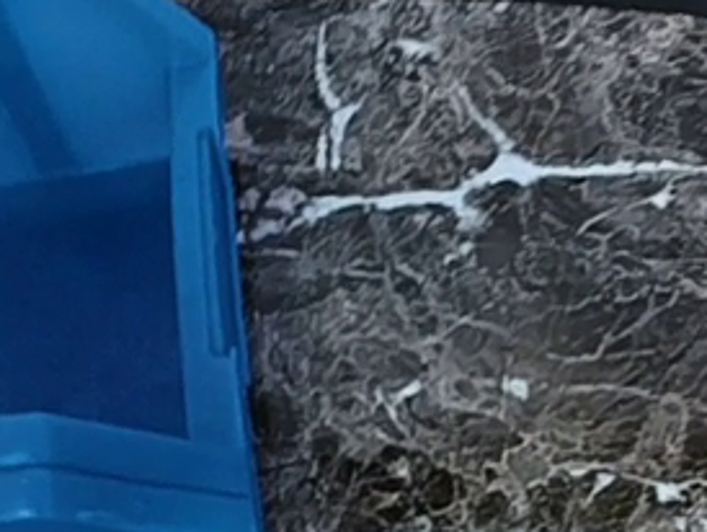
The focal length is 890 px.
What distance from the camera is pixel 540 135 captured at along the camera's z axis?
0.334 metres

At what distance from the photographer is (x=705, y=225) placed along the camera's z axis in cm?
31.6

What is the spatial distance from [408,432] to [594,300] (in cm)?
8.1

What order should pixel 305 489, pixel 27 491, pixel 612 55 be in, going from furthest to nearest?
pixel 612 55 > pixel 305 489 > pixel 27 491

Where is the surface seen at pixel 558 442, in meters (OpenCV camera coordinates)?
(0.067, 0.058, 0.282)

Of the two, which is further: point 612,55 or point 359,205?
point 612,55

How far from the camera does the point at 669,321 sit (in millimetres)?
299

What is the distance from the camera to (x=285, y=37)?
0.357m

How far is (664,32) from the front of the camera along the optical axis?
35.7 centimetres

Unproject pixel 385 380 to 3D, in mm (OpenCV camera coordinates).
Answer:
(11, 38, 293)

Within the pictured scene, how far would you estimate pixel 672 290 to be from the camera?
12.01 inches

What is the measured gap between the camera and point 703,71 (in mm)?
348

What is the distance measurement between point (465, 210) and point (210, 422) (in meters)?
0.134

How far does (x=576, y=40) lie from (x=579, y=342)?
135 millimetres

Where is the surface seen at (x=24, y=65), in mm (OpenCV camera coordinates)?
(-108, -65, 271)

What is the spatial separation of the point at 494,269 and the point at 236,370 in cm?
11.2

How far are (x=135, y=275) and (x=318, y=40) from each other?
12.3cm

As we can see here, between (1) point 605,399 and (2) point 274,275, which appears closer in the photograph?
(1) point 605,399

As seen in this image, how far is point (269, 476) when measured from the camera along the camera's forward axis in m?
0.280

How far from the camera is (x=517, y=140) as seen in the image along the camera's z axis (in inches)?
13.11

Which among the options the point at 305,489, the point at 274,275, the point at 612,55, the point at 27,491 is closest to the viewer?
the point at 27,491
